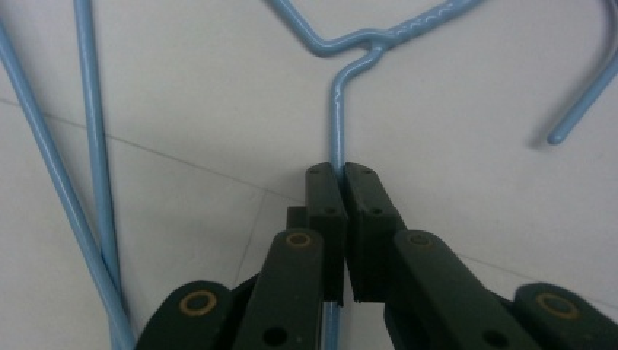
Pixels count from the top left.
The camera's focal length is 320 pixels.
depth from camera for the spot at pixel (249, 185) 11.1 centimeters
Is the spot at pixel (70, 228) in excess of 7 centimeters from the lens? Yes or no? yes
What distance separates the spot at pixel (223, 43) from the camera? 10.8 centimeters
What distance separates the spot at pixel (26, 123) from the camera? 10.9 centimeters
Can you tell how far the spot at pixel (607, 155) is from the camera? 11.1 centimeters
